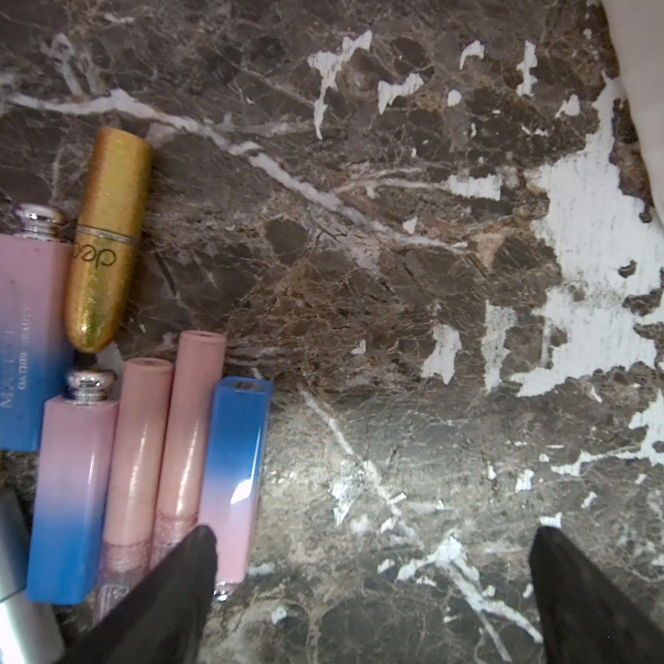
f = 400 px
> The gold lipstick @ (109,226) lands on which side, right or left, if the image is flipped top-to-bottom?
left
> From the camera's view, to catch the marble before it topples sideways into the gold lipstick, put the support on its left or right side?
left
